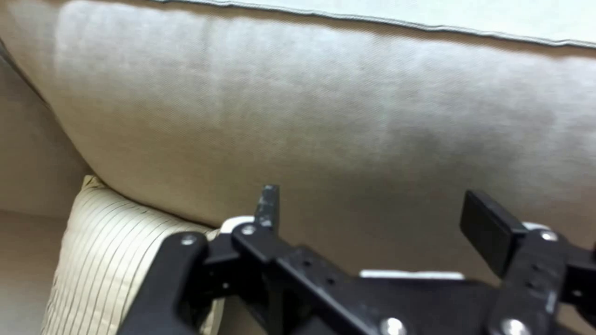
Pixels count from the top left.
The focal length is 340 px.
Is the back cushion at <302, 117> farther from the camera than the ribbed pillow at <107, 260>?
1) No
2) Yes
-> 1)
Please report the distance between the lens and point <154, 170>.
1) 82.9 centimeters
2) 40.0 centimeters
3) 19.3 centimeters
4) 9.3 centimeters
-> 2)
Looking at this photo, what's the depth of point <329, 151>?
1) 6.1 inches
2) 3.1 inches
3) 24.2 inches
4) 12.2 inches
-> 4)
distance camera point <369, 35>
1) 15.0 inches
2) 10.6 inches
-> 2)
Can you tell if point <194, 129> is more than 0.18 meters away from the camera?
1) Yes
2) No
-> 1)
